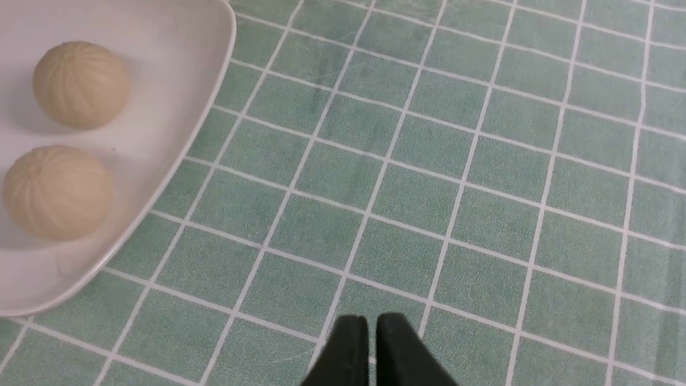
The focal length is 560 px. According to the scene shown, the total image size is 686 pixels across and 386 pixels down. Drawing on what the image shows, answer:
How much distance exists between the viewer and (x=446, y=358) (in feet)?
0.956

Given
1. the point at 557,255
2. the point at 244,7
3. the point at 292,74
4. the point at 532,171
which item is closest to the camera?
the point at 557,255

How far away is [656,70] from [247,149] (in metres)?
0.286

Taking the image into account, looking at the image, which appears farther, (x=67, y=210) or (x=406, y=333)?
(x=67, y=210)

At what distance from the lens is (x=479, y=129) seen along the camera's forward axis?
36.6 centimetres

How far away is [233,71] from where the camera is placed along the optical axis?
38.8 centimetres

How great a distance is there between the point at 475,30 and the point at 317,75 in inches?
4.80

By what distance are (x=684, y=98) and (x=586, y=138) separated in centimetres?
8.0

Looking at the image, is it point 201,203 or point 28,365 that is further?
point 201,203

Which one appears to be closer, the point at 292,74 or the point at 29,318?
the point at 29,318

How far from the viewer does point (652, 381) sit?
0.286 m

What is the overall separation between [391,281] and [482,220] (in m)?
0.068

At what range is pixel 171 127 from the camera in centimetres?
35.0

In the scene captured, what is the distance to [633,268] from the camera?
12.50 inches

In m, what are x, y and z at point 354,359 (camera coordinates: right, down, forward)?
(0.002, 0.028, 0.093)

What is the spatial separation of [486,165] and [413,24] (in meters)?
0.128

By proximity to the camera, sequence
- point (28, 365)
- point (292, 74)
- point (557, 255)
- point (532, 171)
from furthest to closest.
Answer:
point (292, 74) → point (532, 171) → point (557, 255) → point (28, 365)

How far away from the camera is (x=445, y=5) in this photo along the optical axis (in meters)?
0.424

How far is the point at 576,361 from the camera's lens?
0.291m

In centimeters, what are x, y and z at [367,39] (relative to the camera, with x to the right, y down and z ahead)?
(1.7, -11.0, 40.5)

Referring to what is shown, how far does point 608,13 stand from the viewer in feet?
1.382

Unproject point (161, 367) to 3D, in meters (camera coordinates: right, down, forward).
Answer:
(-0.094, 0.090, 0.288)

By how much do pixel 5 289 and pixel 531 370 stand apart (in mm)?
279
